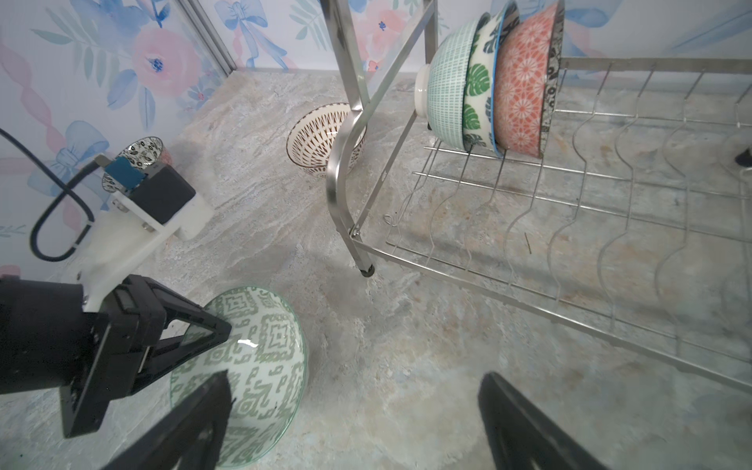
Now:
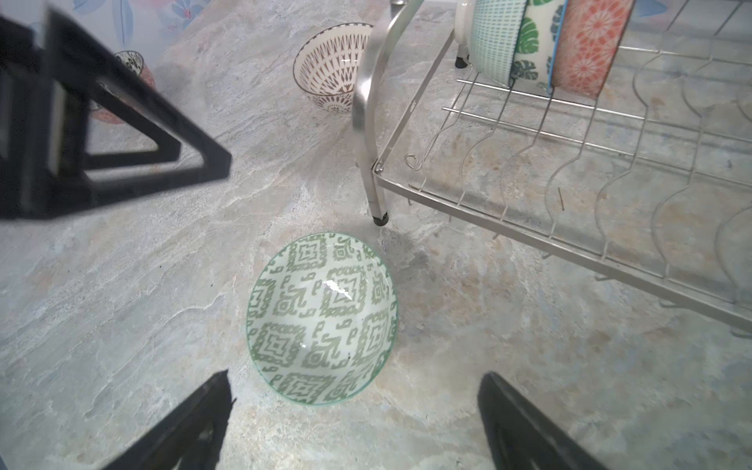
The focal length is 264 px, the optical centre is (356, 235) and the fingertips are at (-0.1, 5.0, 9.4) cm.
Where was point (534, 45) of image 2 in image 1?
[477, 124]
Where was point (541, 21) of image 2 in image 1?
[478, 107]
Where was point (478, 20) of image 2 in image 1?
[430, 105]
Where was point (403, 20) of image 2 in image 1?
[364, 118]
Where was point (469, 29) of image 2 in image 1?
[426, 109]
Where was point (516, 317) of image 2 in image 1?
[494, 359]
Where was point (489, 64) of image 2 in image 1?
[445, 137]
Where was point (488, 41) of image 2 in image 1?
[440, 121]
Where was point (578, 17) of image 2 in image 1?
[506, 102]
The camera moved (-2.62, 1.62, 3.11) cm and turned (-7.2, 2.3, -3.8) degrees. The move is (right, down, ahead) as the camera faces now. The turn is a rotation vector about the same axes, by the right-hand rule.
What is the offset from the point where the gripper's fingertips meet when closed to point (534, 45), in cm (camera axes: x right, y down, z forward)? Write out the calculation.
In image 1: (477, 124)
Lens distortion: small
Corrected for the turn = (477, 124) rotated by (7.2, -2.3, 3.8) degrees = (480, 94)
Parallax in x = 480 − 534 = -54 px
Pixels from centre = 480 − 356 = 124 px
Depth = (focal length × move right − pixels from centre × move ahead) ÷ parallax = (264 × (-2.62) − 124 × 3.11) ÷ (-54) = (-691.68 − 385.64) ÷ (-54) = -1077.32 ÷ (-54) = 20.0 cm
Right of the camera ≈ 13.7 cm
Down from the camera ≈ -13.5 cm
From the fingertips = (right, down, depth) − fingertips = (13.7, -13.5, 20.0) − (-0.1, 5.0, 9.4) = (13.8, -18.5, 10.6) cm
Is that point where the fingertips would close? no
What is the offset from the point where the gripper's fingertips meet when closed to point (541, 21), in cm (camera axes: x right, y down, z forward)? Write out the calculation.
In image 1: (478, 107)
Lens distortion: small
Corrected for the turn = (478, 107) rotated by (7.2, -2.3, 3.8) degrees = (483, 75)
Parallax in x = 483 − 541 = -58 px
Pixels from centre = 483 − 356 = 127 px
Depth = (focal length × move right − pixels from centre × move ahead) ÷ parallax = (264 × (-2.62) − 127 × 3.11) ÷ (-58) = (-691.68 − 394.97) ÷ (-58) = -1086.65 ÷ (-58) = 18.7 cm
Right of the camera ≈ 13.3 cm
Down from the camera ≈ -14.2 cm
From the fingertips = (right, down, depth) − fingertips = (13.3, -14.2, 18.7) − (-0.1, 5.0, 9.4) = (13.4, -19.2, 9.3) cm
Is that point where the fingertips would close? no
